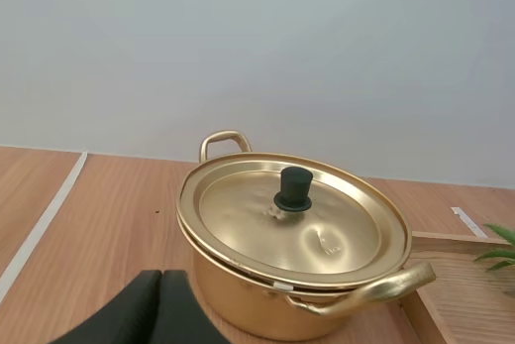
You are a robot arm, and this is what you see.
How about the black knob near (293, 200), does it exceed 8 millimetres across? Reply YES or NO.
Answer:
YES
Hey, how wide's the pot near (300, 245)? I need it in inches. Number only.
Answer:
5.9
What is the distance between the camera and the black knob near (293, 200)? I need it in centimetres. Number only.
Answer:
27.4
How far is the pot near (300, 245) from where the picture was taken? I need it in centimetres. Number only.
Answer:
24.9
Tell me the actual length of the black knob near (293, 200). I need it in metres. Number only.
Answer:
0.032
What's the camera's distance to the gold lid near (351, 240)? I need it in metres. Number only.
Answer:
0.258
